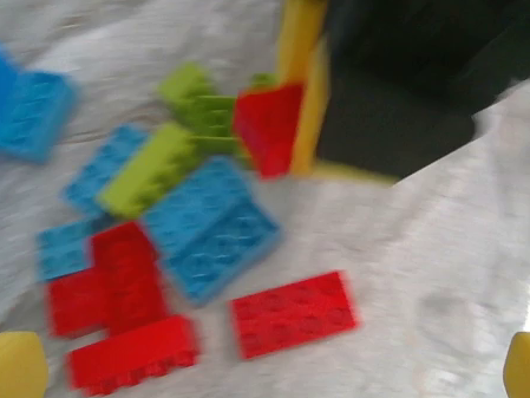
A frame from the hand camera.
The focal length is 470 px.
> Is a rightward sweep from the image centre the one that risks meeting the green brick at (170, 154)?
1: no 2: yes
1: no
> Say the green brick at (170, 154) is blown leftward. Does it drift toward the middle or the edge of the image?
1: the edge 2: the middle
1: the edge
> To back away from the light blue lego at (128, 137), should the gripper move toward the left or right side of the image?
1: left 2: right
2: right
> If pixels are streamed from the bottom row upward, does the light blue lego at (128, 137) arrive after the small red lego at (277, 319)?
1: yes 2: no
1: yes
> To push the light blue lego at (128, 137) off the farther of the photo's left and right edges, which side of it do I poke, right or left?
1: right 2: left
2: left
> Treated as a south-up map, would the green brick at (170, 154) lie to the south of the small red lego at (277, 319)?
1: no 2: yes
2: yes
